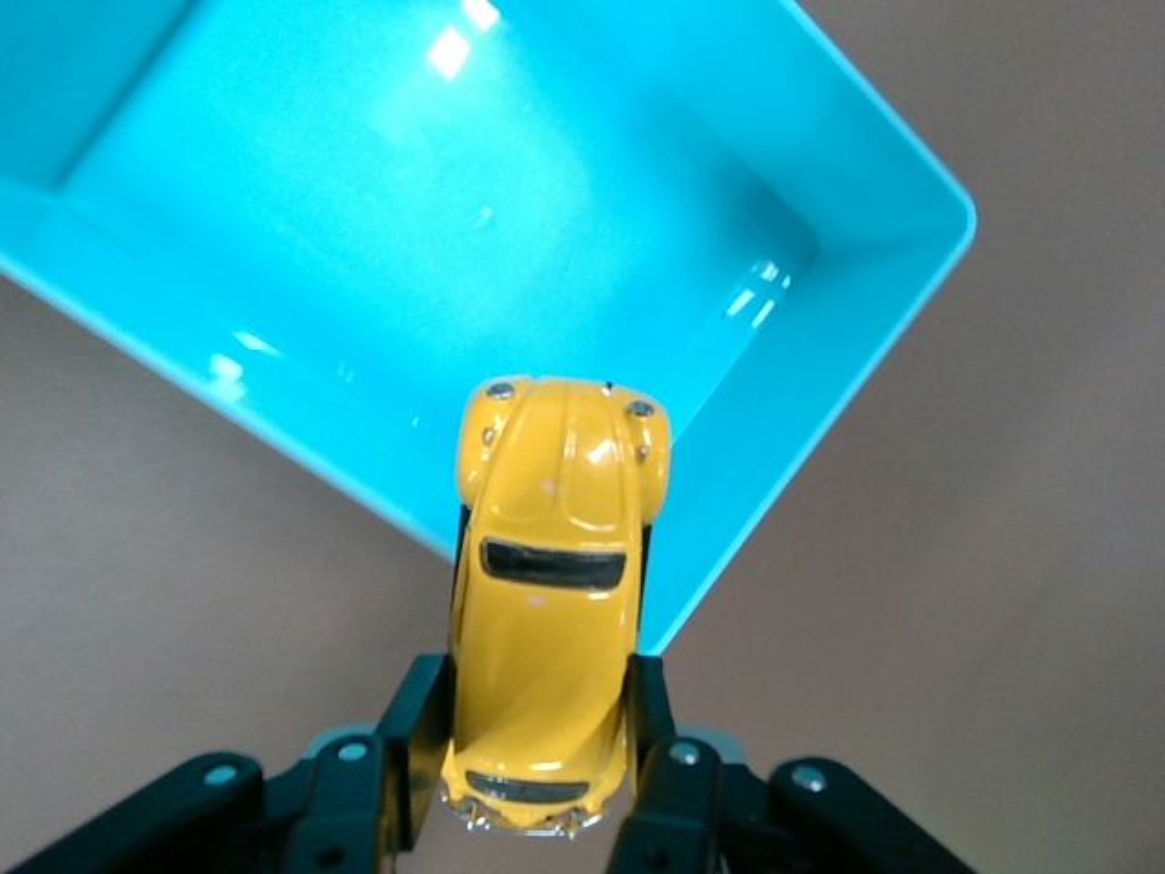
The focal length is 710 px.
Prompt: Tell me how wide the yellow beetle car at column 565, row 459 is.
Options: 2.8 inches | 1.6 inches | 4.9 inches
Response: 1.6 inches

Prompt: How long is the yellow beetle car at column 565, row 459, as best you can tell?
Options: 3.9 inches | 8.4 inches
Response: 3.9 inches

